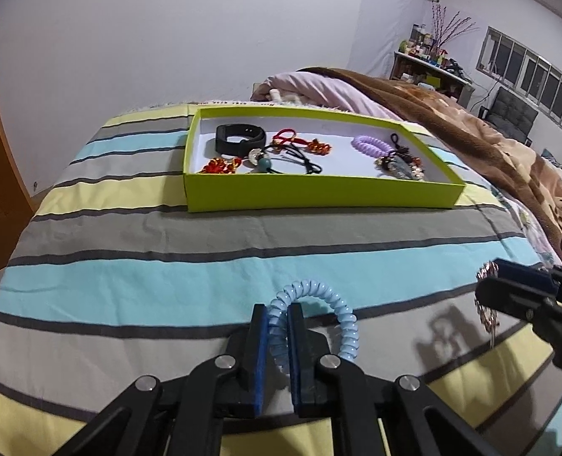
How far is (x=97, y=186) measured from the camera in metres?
0.195

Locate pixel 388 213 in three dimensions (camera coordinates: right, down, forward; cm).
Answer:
(9.6, -1.4, 21.7)

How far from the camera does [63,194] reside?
0.596 ft

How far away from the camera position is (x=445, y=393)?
107mm

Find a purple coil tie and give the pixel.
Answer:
[371, 143]

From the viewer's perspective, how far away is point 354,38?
142.7 centimetres

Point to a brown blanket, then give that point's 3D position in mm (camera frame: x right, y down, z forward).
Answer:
(489, 157), at (608, -216, 550)

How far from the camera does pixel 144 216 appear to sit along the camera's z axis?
17.6 cm

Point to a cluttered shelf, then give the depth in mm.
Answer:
[431, 61], 1679 mm

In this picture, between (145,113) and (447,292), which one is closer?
(447,292)

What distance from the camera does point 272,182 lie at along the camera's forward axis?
17.9 cm

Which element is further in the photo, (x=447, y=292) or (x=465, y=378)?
(x=447, y=292)

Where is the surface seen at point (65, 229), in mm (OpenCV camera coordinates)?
(-171, -2, 153)

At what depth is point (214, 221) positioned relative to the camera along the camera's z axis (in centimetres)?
18.1

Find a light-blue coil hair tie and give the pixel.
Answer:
(339, 316)

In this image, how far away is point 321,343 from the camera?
3.58 inches

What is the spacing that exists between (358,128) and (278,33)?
4.037ft

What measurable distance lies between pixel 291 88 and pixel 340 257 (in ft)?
1.959

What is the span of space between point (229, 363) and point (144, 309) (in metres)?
0.079

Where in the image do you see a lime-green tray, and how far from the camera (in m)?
[313,197], 0.196 m

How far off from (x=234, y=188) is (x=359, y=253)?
10.0cm

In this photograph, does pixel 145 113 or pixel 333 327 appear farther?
pixel 145 113

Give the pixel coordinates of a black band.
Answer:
(240, 137)
